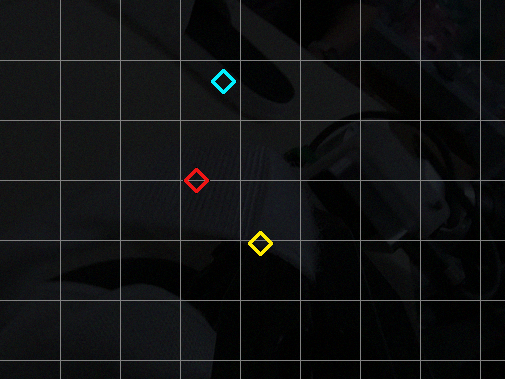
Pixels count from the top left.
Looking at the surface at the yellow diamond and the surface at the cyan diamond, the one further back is the surface at the cyan diamond.
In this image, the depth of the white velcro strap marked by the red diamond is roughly 6 cm.
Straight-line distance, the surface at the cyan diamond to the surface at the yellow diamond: 30 cm.
